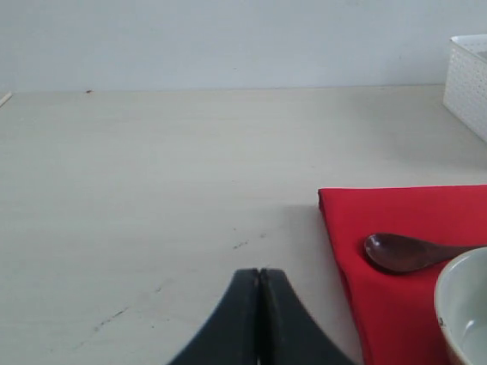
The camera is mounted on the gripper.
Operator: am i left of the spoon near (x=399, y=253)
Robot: yes
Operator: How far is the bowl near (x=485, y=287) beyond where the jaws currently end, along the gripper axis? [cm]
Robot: 14.7 centimetres in the pointing direction.
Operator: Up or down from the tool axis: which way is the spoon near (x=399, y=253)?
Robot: Shift down.
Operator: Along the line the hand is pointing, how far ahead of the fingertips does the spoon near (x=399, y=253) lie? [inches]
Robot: About 8.1 inches along the axis.
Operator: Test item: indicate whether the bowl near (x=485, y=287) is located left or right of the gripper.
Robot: I'd say right.
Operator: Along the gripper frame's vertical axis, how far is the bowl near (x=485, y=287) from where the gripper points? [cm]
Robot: Shift 9.4 centimetres down.
